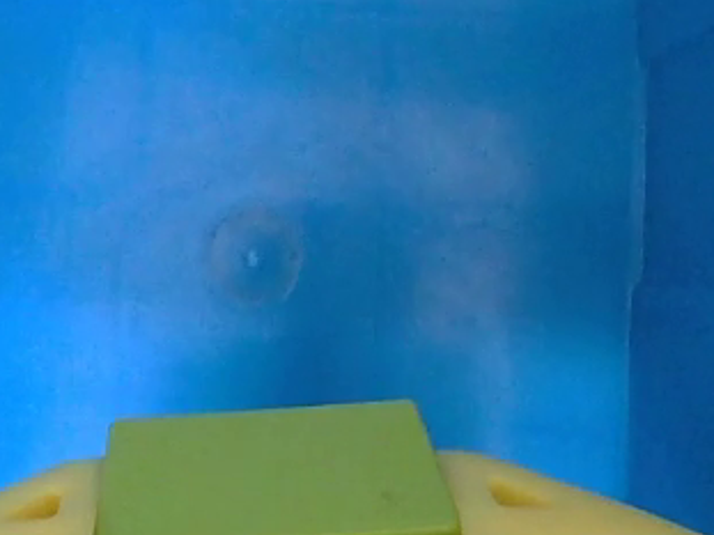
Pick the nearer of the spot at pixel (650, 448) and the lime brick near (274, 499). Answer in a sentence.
Comparing how far the spot at pixel (650, 448) and the lime brick near (274, 499) are from the camera, the nearer is the lime brick near (274, 499).

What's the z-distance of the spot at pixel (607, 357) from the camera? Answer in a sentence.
Seen from the camera, the spot at pixel (607, 357) lies at a depth of 15.2 centimetres.

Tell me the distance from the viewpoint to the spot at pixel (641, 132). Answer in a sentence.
The distance from the camera to the spot at pixel (641, 132) comes out to 15.1 centimetres.

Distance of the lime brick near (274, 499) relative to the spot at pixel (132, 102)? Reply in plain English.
Straight-line distance, the spot at pixel (132, 102) to the lime brick near (274, 499): 9.3 centimetres.

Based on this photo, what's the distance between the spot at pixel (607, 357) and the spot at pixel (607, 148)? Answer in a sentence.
From the spot at pixel (607, 357) to the spot at pixel (607, 148) it is 3.4 centimetres.

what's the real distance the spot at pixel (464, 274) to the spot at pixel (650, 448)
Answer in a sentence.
The spot at pixel (464, 274) and the spot at pixel (650, 448) sit about 3.8 centimetres from each other.

